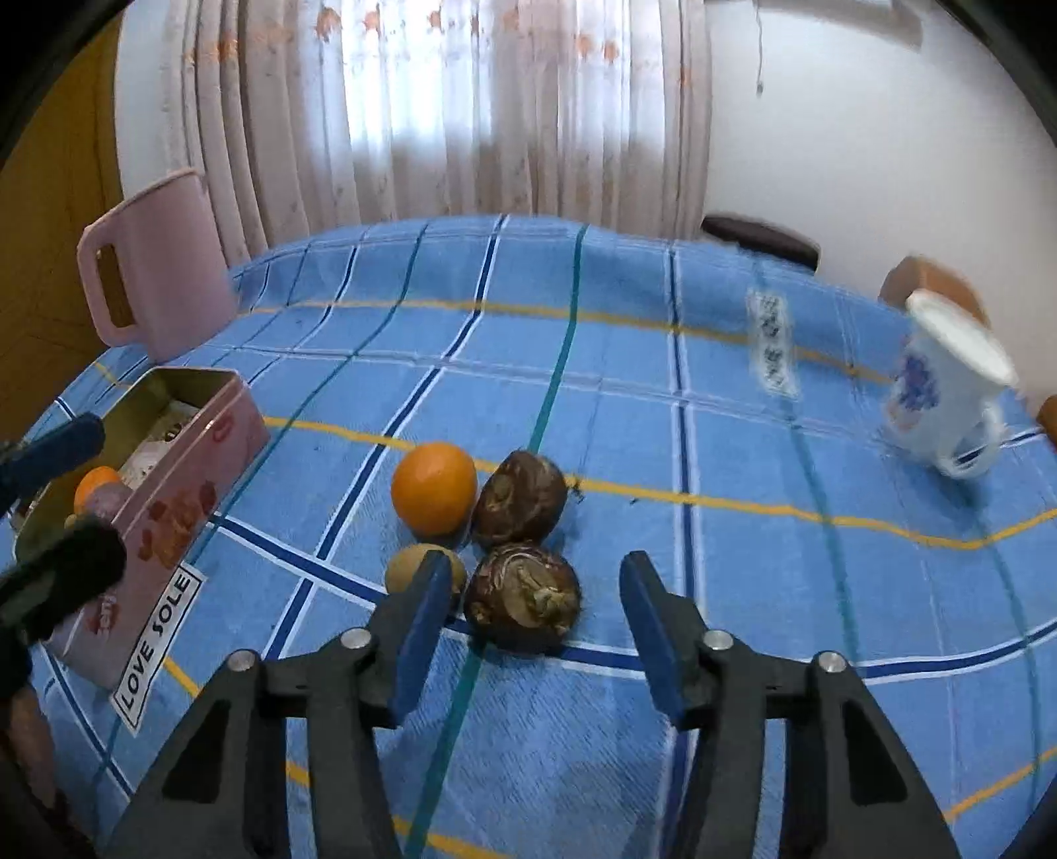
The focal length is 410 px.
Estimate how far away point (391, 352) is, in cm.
27.7
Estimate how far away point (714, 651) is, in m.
0.071
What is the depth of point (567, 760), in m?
0.102
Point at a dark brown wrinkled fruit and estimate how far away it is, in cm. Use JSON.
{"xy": [522, 595], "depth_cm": 12.4}
